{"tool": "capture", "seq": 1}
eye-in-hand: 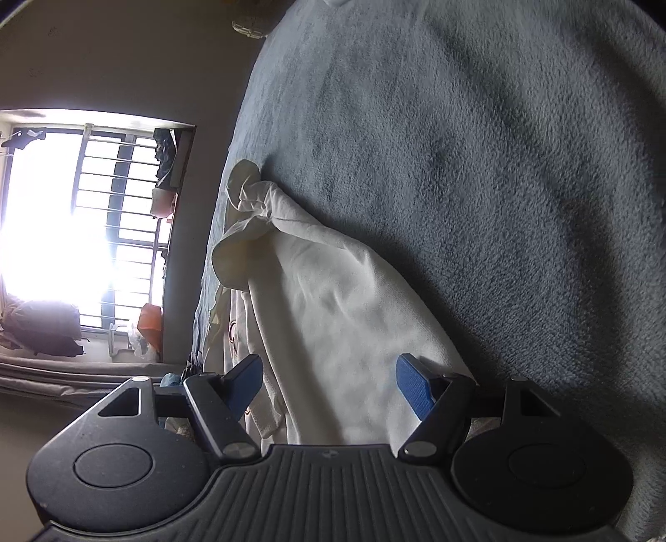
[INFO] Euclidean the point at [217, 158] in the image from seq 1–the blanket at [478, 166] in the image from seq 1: 1599 millimetres
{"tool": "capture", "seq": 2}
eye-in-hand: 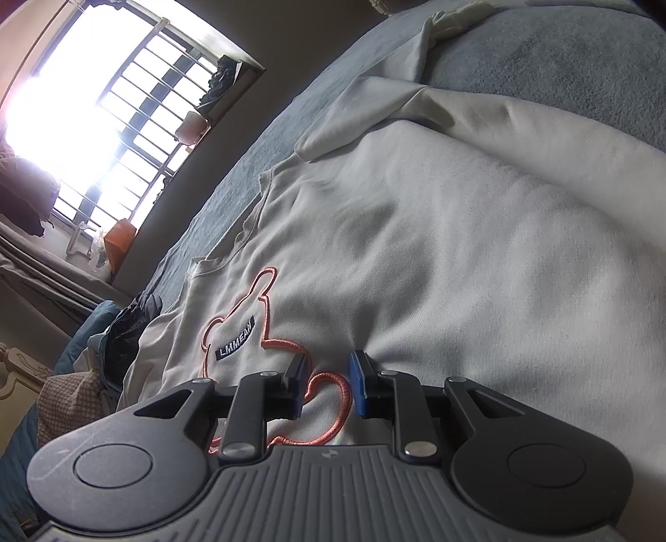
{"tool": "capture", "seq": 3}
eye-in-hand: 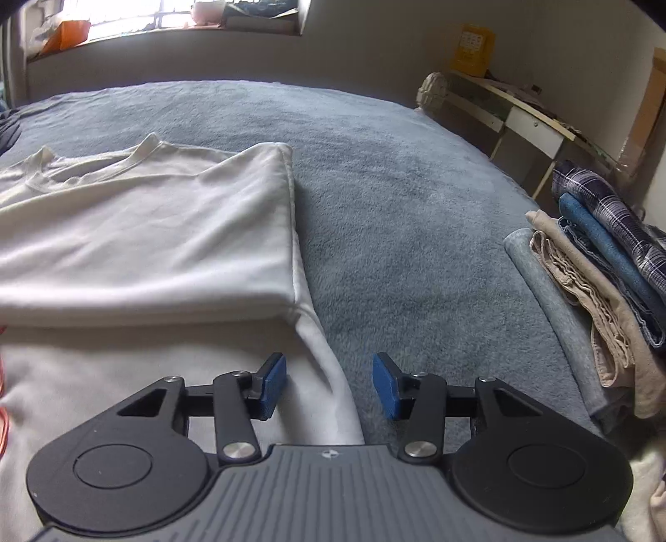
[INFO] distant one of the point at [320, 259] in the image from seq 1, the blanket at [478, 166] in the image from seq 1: the point at [320, 259] in the image from seq 1
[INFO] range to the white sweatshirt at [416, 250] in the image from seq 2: 144 millimetres
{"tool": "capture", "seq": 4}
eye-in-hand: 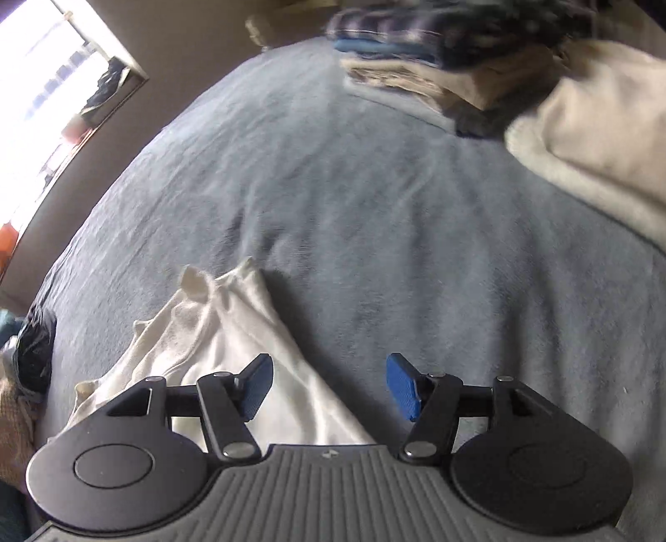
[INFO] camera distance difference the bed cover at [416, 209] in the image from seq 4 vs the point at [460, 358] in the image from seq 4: 69 millimetres
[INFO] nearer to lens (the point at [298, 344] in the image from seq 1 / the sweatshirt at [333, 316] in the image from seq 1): the sweatshirt at [333, 316] in the image from seq 1
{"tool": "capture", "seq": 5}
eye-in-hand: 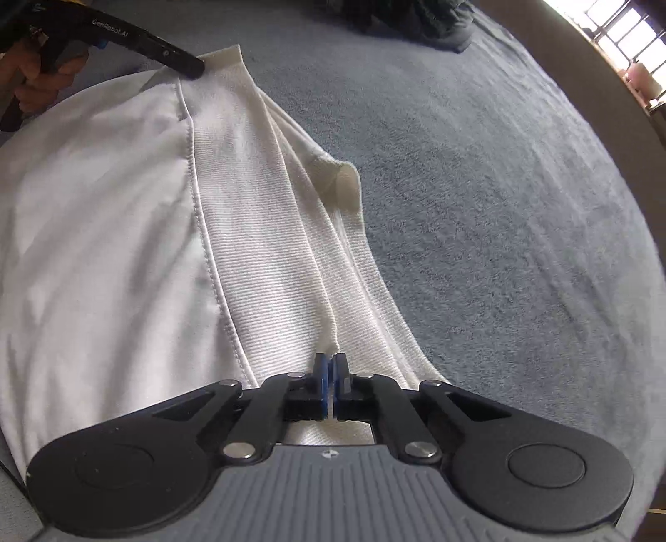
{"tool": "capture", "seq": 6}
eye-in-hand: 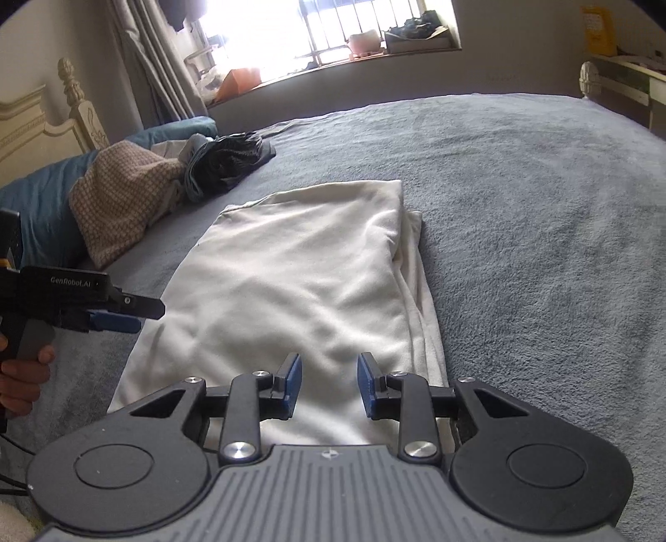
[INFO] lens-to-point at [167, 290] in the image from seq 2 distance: 604 millimetres
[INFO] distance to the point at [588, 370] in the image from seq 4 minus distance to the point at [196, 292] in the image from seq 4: -170 millimetres
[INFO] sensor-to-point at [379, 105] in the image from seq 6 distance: 792 millimetres
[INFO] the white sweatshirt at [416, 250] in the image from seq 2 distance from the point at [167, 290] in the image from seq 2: 606 millimetres
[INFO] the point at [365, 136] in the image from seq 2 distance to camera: 235 millimetres
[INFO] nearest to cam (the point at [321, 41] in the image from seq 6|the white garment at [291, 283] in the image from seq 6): the white garment at [291, 283] in the image from seq 6
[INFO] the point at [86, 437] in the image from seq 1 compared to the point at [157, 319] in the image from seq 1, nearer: the point at [86, 437] in the image from seq 1
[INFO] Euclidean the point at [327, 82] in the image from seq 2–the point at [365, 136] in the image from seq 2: 433 millimetres
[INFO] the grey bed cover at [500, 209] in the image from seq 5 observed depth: 256 millimetres
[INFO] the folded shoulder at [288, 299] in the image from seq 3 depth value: 176 millimetres
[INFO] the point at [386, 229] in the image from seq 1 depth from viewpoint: 189 millimetres
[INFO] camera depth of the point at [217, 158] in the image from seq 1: 1449 millimetres
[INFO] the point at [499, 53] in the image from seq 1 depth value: 112 millimetres
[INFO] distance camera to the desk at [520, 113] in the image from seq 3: 883 millimetres
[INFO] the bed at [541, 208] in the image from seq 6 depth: 268 millimetres
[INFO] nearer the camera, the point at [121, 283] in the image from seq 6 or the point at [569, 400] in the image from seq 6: the point at [569, 400] in the image from seq 6
